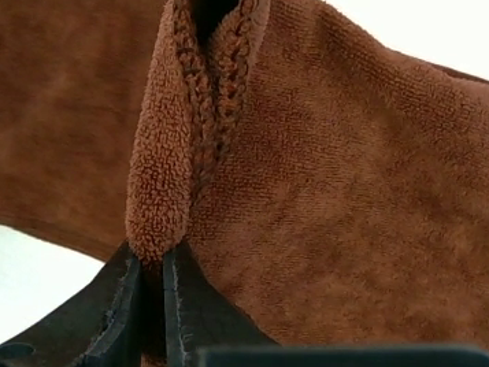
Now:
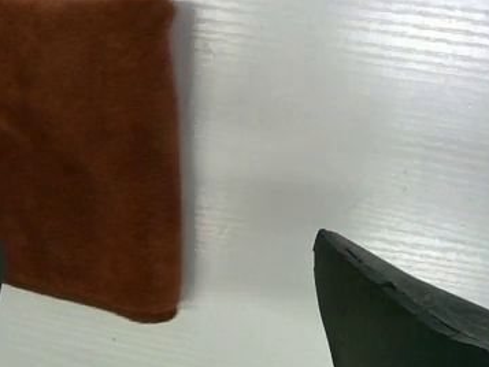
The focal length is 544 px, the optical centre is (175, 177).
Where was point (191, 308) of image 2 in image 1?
hidden
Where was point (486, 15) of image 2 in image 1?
out of view
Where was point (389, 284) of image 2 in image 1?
on the gripper
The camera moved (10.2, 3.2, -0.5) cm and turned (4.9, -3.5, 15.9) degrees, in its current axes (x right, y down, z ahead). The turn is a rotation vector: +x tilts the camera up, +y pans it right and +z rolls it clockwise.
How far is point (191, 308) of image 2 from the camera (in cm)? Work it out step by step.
Same point in image 1: hidden, so can't triangulate
Depth ≈ 27.9 cm
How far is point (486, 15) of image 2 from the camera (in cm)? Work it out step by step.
Same point in image 1: out of view, so can't triangulate
Depth ≈ 21.9 cm
